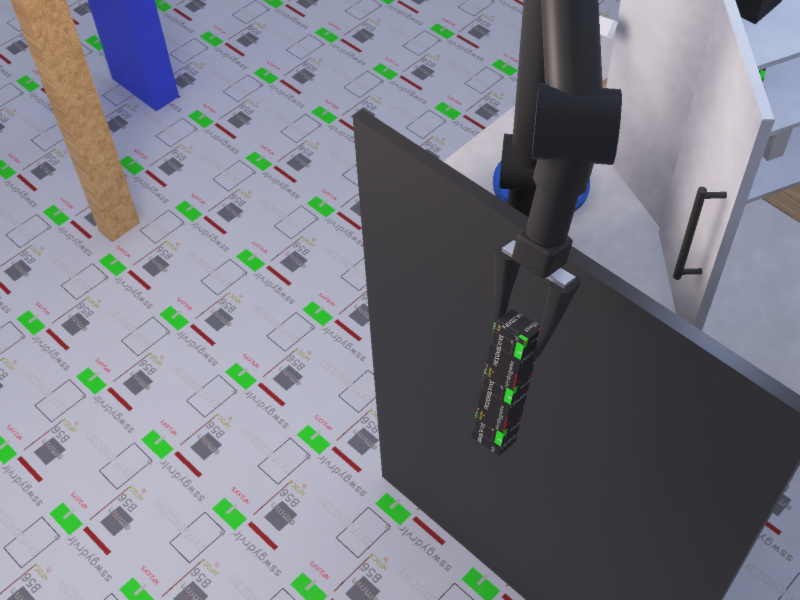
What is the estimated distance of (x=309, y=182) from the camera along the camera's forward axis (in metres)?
2.88

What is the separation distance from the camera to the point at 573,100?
3.409 feet

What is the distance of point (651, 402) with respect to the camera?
1381 mm

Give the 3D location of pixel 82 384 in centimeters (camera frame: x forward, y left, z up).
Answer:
(250.3, 74.8, -19.9)

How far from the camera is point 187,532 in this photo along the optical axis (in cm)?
226.8

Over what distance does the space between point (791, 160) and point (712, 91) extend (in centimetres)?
45.0

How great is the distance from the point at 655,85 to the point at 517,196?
0.830 ft

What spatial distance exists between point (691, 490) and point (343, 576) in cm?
96.7

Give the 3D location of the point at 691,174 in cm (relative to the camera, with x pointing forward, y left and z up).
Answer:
(141.9, -39.0, 16.8)

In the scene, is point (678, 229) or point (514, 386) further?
point (678, 229)

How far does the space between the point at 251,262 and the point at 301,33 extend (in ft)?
2.98

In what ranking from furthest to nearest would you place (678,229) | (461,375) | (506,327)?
(461,375) → (678,229) → (506,327)

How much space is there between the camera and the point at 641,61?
1512mm

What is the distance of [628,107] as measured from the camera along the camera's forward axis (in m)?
1.59

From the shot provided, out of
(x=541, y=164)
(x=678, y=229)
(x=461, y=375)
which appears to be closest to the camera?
(x=541, y=164)

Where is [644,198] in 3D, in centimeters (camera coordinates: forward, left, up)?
(164.1, -37.8, 15.7)

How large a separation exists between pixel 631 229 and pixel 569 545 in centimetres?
57.8

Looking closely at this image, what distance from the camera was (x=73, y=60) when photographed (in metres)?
2.34

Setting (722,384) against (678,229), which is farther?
(678,229)

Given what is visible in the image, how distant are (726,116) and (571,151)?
0.31m

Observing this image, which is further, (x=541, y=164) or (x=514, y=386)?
(x=514, y=386)

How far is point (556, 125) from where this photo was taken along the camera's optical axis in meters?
1.04

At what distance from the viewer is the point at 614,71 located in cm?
159.6
